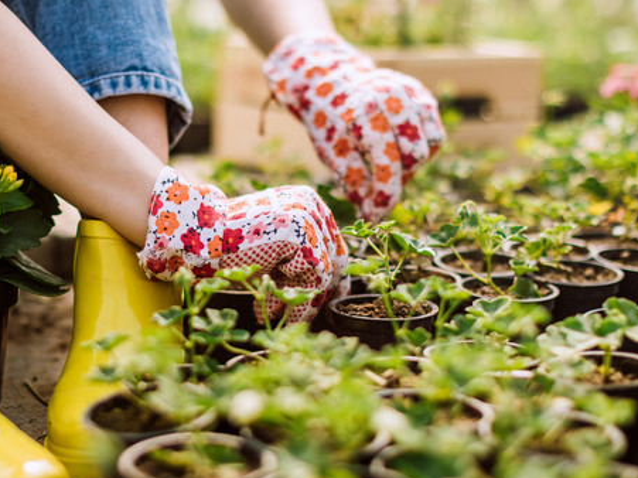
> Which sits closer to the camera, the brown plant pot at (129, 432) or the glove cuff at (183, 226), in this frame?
Pretty sure it's the brown plant pot.
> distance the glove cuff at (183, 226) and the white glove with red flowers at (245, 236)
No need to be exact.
Roughly 0.05 meters.
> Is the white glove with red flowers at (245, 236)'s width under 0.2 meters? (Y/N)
Y
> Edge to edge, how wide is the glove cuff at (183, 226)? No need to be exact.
Somewhere near 0.08 meters.
